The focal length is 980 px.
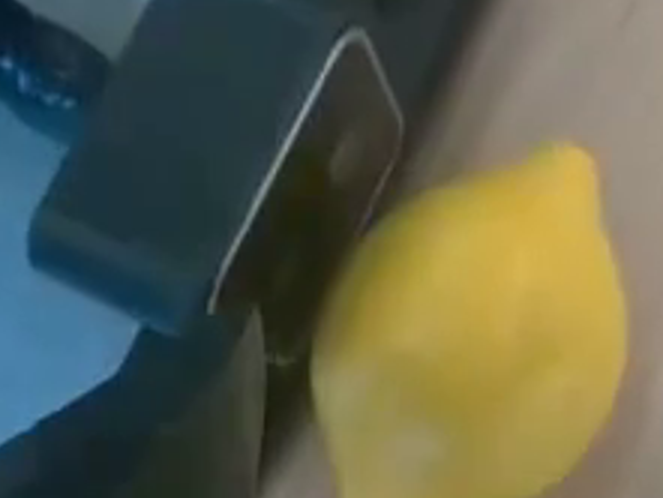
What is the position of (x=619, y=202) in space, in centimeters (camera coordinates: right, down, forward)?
(4.9, -0.8, 16.1)

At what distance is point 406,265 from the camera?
13.5 cm

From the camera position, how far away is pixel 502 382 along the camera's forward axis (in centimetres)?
13.0

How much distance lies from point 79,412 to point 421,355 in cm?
5.8

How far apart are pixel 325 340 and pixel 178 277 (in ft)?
0.090

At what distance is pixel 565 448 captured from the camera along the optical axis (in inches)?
5.26

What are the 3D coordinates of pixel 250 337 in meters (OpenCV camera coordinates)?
(-0.008, 0.009, 0.098)

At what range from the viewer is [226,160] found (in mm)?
120

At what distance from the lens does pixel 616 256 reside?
0.523 feet

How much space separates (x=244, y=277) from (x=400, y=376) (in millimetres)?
25

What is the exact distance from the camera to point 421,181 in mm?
168

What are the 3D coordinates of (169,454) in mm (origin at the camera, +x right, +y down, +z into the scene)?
(-12, 16, 77)

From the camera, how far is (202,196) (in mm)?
120

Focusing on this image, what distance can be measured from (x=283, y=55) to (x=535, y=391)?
55 millimetres

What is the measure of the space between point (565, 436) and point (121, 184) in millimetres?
68

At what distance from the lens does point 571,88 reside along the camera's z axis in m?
0.166

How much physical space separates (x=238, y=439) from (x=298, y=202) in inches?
1.63

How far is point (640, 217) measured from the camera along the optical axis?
0.160 meters
